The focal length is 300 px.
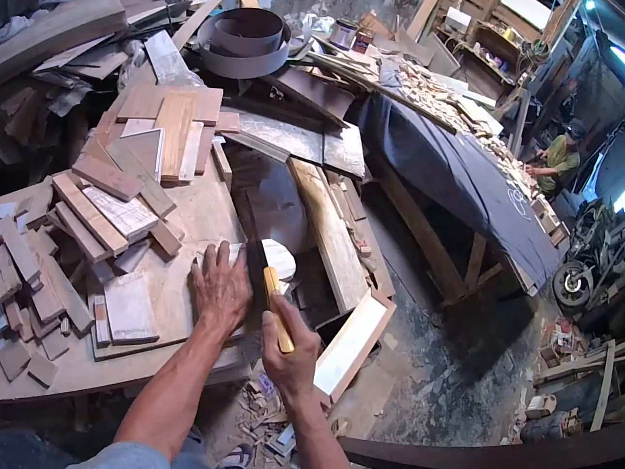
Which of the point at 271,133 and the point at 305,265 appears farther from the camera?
the point at 305,265

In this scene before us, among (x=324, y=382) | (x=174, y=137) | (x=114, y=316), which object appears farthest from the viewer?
(x=324, y=382)

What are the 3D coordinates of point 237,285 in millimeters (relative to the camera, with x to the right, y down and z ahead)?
(-120, 82, 466)

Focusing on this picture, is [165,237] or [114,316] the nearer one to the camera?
[114,316]

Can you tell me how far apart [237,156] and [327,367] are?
1052 mm

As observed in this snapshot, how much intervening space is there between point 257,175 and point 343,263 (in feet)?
1.93

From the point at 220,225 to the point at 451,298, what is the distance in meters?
1.56

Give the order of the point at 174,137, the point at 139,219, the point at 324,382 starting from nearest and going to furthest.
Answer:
the point at 139,219
the point at 174,137
the point at 324,382

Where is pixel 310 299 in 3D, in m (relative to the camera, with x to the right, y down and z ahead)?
(-0.005, 0.345, 1.572)

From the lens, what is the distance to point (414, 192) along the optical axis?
1703 mm

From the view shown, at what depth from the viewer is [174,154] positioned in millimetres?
626

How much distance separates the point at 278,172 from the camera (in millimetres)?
1420

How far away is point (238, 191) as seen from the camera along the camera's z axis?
132.2cm

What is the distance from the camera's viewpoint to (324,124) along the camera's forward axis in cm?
127.3

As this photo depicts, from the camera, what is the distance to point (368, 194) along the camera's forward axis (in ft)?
6.45

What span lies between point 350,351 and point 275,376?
861 millimetres

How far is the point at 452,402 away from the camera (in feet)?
4.91

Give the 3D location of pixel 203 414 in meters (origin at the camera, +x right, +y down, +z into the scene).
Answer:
(-0.491, 0.857, 1.160)

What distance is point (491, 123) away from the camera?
2.41 metres

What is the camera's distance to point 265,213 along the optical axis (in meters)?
1.26

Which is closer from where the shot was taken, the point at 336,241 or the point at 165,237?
the point at 165,237

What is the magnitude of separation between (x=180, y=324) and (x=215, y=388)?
95.3cm

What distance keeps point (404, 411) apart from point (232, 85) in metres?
1.83
